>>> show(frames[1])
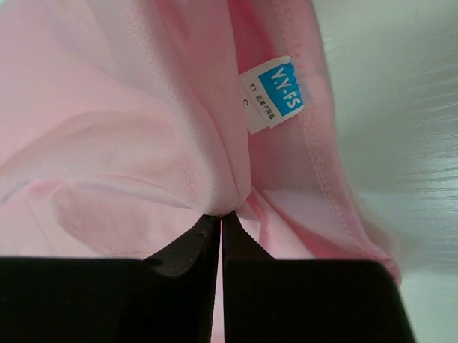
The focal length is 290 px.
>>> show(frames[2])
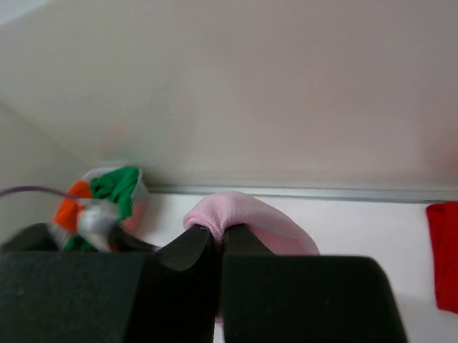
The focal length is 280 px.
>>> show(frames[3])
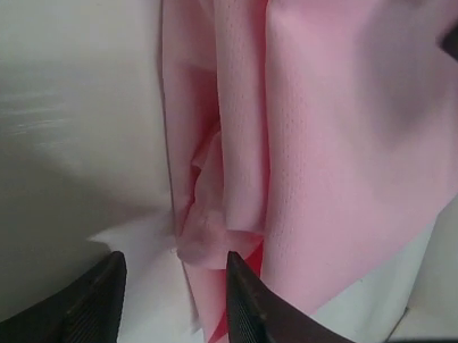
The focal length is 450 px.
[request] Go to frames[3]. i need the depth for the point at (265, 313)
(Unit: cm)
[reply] about 9 cm
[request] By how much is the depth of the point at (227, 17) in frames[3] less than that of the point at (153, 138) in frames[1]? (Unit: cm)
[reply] 5 cm
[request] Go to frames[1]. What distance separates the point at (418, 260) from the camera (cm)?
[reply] about 13 cm
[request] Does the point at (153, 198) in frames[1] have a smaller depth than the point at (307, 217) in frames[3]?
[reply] no
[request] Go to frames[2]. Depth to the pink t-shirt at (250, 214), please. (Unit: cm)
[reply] about 12 cm
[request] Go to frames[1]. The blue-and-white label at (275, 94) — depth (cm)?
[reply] about 12 cm
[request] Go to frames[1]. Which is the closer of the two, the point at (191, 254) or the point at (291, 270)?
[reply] the point at (291, 270)
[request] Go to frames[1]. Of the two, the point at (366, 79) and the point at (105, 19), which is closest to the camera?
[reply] the point at (366, 79)
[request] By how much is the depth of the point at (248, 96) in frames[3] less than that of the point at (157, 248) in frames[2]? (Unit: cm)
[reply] 40 cm
